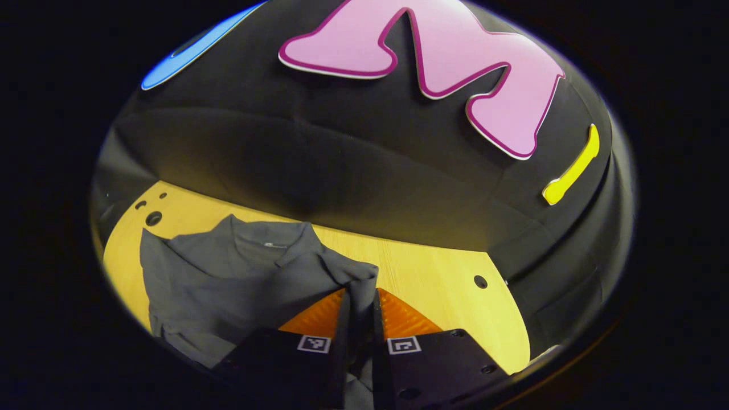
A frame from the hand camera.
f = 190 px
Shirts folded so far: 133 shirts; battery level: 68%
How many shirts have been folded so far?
133 shirts
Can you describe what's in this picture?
A gripper with orange fingers reaches over a dark grey collared shirt on a pale wooden table, in front of a black backdrop with colourful shapes including a large letter M.
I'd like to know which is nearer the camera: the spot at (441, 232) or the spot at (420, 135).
The spot at (420, 135).
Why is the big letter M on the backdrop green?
It isn't green; it's pink.
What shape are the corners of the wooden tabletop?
The tabletop's near right corner is rounded.
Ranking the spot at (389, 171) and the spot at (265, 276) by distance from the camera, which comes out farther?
The spot at (389, 171).
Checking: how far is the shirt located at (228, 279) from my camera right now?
15.0cm.
